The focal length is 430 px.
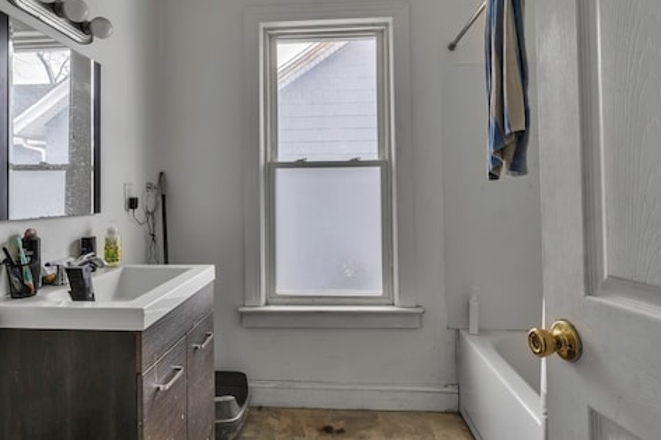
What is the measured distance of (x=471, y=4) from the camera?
7.58 feet

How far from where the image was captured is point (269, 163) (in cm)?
239

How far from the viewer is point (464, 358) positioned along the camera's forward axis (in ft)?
7.45

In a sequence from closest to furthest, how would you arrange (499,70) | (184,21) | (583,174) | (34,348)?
(583,174) → (34,348) → (499,70) → (184,21)

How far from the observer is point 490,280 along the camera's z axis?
2.35 meters

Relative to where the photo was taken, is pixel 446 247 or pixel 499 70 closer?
pixel 499 70

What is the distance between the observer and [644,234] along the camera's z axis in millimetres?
596

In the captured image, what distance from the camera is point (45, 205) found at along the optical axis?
4.44 feet

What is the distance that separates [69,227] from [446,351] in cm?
190

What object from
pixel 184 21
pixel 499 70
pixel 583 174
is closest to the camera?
pixel 583 174

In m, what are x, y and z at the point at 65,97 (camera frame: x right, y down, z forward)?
(-0.95, -0.44, 1.45)

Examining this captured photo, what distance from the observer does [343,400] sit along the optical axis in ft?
7.69

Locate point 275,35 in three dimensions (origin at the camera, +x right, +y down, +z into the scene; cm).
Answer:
(-32, -105, 237)

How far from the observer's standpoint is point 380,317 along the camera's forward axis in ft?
7.61

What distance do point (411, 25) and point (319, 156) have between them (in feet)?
2.80

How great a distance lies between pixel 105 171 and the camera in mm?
1766

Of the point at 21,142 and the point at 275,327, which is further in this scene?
the point at 275,327

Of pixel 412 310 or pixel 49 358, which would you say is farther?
pixel 412 310

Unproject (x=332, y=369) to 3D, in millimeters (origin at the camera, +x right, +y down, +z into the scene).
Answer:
(4, 802, 2356)

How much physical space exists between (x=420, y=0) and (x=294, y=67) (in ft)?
2.51

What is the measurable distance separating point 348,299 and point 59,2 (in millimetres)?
1865

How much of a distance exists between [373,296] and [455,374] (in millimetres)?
587

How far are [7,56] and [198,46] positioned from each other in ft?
4.16
